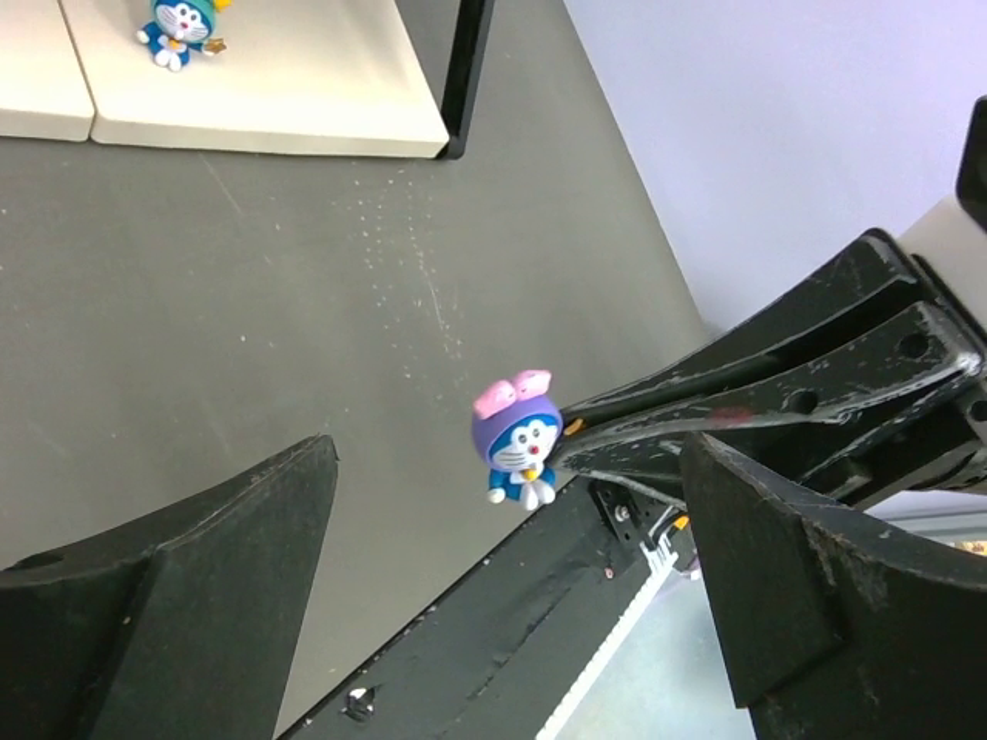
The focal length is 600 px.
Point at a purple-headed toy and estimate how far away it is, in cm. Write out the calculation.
Pixel: (515, 420)
Endpoints: (474, 440), (555, 440)
Apparent span = 555 - 474 = 81 px
Physical span ≈ 2.6 cm
Depth = focal length × physical span / apparent span = 600 × 2.6 / 81 = 19.3 cm
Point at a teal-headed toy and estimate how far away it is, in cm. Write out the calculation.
Pixel: (182, 26)
Endpoints: (138, 36), (213, 36)
Apparent span = 213 - 138 = 75 px
Physical span ≈ 3.8 cm
Depth = focal length × physical span / apparent span = 600 × 3.8 / 75 = 30.4 cm
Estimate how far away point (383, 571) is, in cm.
35.8
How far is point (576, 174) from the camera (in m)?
0.633
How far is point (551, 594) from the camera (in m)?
0.444
